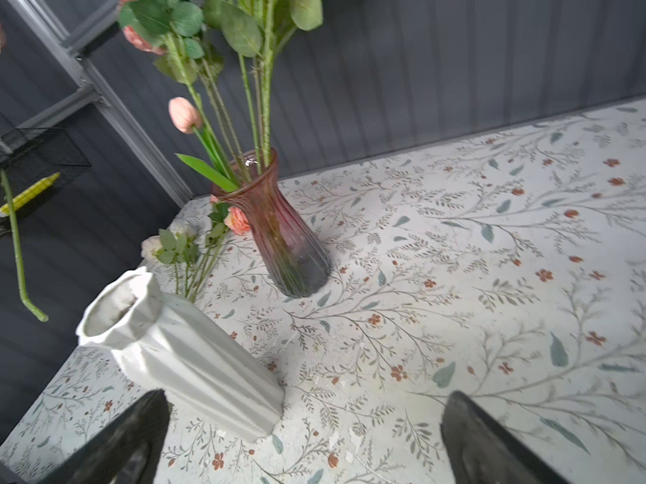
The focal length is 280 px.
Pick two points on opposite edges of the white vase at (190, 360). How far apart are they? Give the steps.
Physical size: about 24.2 cm
Edge pixels: (98, 295), (277, 421)
Size in the image = sqrt((277 - 98)^2 + (421 - 295)^2) = 219 px
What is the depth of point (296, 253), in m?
0.420
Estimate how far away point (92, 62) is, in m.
0.747
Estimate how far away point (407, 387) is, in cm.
32.4
